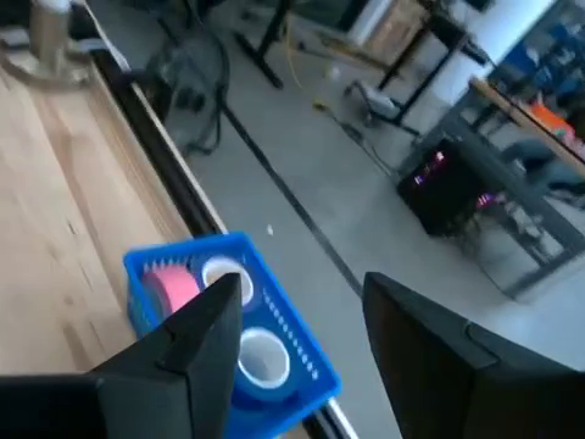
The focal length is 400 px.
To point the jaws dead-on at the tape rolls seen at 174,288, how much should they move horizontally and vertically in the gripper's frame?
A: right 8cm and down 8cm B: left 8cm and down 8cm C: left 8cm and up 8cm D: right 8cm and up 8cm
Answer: B
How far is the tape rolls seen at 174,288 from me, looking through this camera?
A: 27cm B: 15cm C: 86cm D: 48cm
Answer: A
